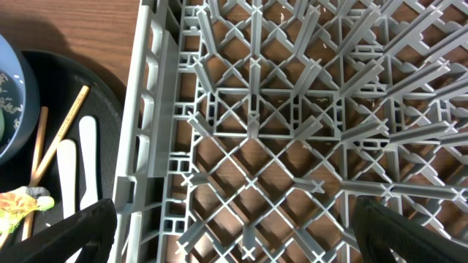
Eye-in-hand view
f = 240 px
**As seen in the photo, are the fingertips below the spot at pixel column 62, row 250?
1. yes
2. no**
2.

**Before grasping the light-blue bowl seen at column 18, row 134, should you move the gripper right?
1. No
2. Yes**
1.

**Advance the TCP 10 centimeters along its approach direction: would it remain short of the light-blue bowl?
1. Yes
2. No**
1.

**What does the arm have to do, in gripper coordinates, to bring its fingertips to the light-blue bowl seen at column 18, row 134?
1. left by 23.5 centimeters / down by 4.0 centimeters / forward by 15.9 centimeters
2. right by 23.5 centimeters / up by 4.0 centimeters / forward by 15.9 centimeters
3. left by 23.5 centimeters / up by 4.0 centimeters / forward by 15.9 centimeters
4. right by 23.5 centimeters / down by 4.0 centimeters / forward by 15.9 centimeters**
1.

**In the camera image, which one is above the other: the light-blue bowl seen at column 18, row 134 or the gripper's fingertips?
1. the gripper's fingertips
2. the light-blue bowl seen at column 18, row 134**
2.

